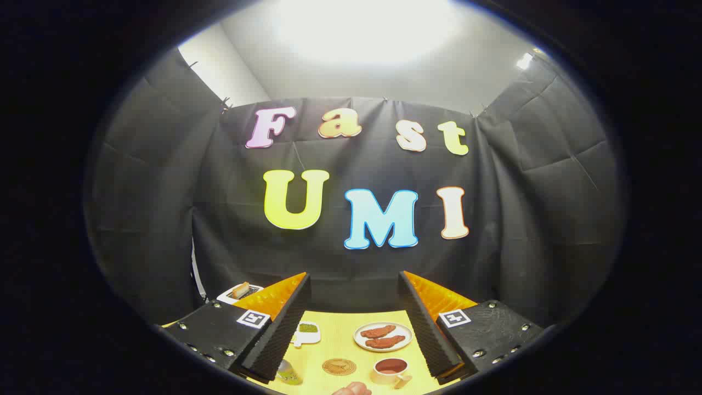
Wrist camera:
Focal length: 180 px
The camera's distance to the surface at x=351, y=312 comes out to 0.686 meters.
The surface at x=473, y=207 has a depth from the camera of 0.846 meters.
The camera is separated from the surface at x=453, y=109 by 1.021 meters.
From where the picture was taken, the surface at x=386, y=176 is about 0.834 meters away.
